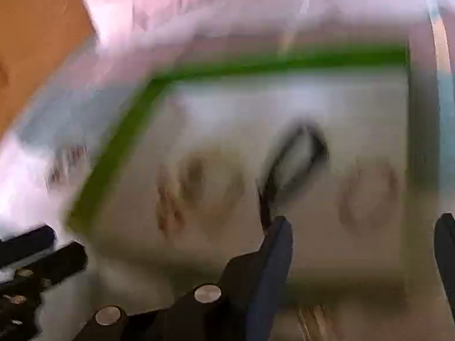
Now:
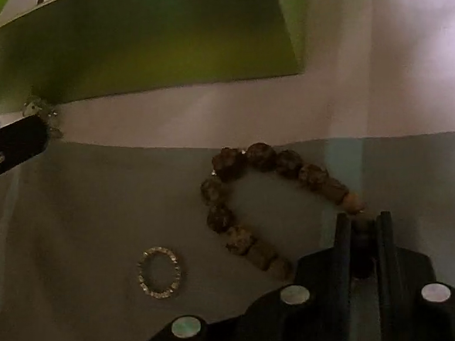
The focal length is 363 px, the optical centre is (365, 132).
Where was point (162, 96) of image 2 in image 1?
[297, 313]
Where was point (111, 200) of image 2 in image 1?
out of view
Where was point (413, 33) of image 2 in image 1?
out of view
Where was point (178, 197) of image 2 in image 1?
out of view
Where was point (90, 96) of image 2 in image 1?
hidden
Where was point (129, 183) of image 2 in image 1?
out of view
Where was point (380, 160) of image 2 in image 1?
out of view
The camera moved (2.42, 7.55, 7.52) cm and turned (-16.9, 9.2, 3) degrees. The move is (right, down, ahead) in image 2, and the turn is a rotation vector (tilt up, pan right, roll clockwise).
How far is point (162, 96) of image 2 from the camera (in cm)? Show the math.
Match in image 1: (297, 313)
Lens distortion: too large to triangulate
Depth by eye ~ 16.0 cm
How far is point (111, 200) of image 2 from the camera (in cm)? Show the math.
Match in image 1: out of view, so can't triangulate
Depth by eye ~ 13.6 cm
